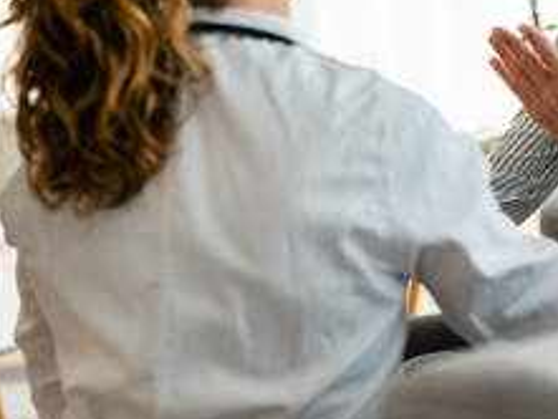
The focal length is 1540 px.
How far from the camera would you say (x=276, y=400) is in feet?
4.14

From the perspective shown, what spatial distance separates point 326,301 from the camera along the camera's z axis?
126 cm

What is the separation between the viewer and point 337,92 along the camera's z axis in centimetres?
127

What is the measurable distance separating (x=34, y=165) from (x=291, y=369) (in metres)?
0.28

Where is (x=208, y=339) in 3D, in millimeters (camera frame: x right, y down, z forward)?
(-57, 104, 1254)

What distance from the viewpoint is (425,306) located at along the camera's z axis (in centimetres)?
454

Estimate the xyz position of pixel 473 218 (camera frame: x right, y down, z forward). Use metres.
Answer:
(0.17, 0.01, 1.31)

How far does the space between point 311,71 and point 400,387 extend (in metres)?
0.48

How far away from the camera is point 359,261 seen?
126 cm

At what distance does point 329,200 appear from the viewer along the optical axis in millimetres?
1240

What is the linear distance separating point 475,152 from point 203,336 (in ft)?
0.91

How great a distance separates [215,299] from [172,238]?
60 millimetres

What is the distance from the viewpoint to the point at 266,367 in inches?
49.7

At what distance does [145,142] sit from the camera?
1.24 meters

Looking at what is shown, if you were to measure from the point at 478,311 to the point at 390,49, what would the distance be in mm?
3959

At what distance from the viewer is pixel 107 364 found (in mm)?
1300

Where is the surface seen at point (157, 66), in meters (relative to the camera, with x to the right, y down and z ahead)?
(-0.10, -0.12, 1.27)
